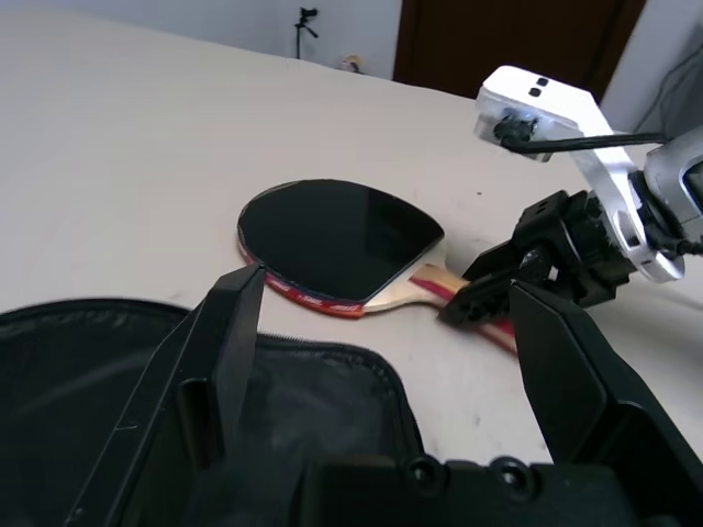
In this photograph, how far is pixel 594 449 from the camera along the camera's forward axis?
0.085 metres

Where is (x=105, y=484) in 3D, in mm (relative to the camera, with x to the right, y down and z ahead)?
(-34, 30, 59)

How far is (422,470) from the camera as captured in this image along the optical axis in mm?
61

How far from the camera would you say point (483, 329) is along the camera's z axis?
0.906ft

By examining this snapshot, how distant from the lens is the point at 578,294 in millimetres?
236

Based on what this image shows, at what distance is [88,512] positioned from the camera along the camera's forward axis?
0.056m

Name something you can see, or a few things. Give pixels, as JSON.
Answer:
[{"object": "paddle", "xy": [335, 235]}]

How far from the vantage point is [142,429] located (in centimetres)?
6.7

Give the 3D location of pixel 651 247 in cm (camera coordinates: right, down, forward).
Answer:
(14.5, -0.9, 20.8)

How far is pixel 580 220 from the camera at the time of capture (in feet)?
0.737

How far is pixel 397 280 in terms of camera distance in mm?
285
